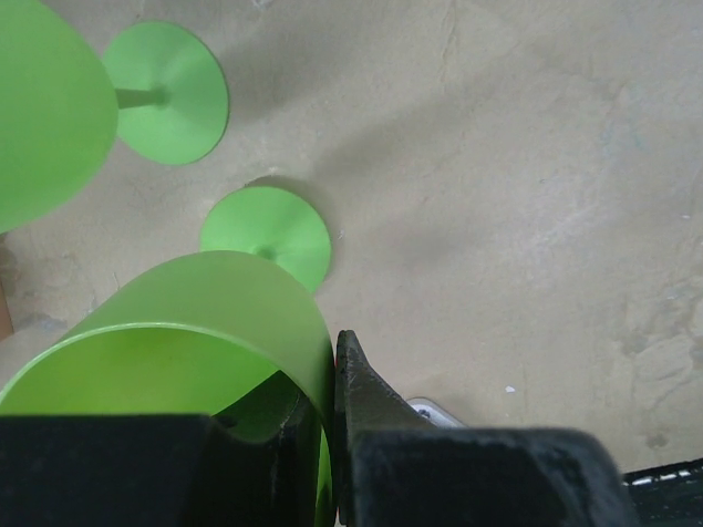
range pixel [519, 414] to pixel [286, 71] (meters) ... 0.262
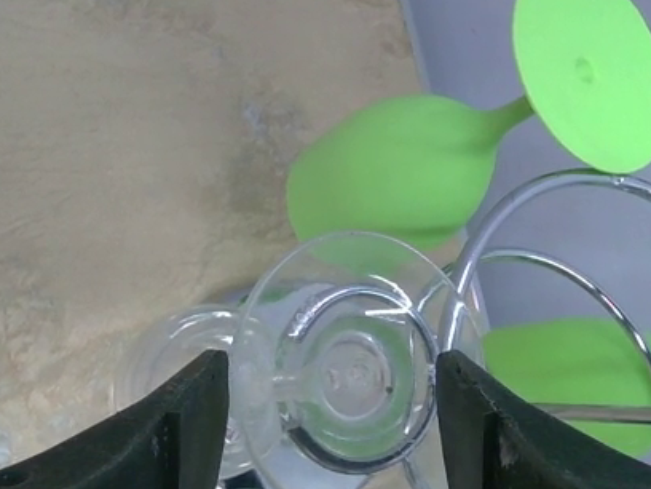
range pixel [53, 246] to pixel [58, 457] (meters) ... 0.283
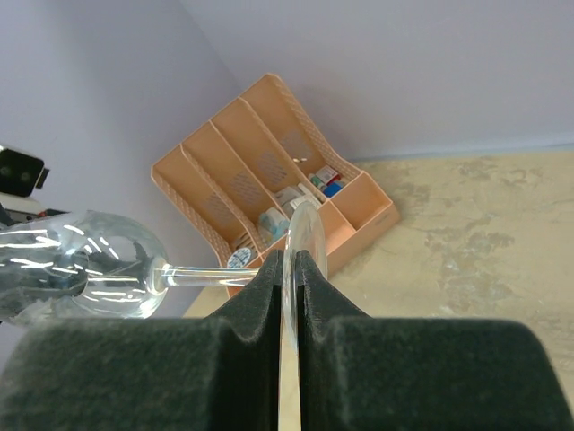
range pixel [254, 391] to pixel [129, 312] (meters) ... 0.148
